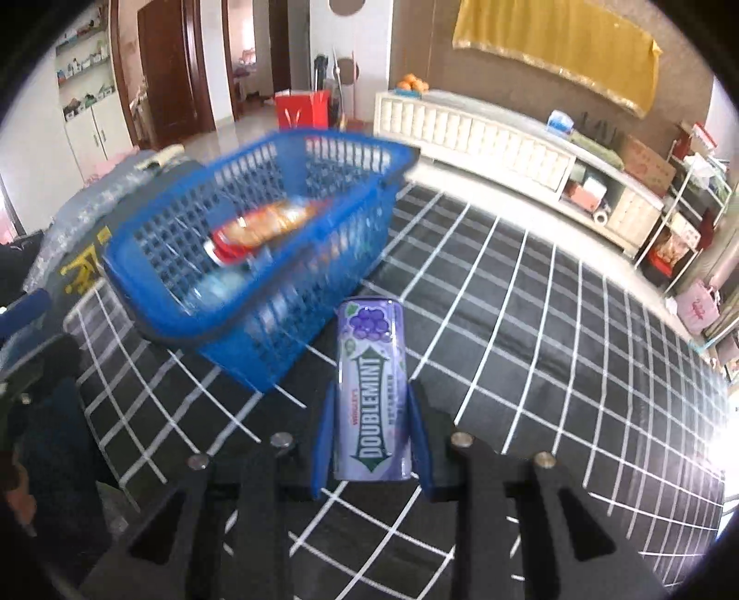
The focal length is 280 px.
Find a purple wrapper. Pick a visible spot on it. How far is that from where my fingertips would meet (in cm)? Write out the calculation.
Where the fingertips would meet: pixel (373, 392), depth ≈ 12.9 cm
Purple wrapper: pixel (370, 440), depth ≈ 9.9 cm
Forward = object depth - fingertip depth = 9.9 - 12.9 = -3.0 cm
Right of the fingertips ≈ -0.1 cm
Down from the fingertips ≈ 1.1 cm
Total distance = √(forward² + right² + down²) = √((-3.0)² + (-0.1)² + 1.1²) = 3.2 cm
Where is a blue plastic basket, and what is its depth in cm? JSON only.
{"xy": [255, 336], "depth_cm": 16.2}
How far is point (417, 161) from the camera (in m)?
0.230
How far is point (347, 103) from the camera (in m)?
1.657
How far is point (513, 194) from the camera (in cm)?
131.9
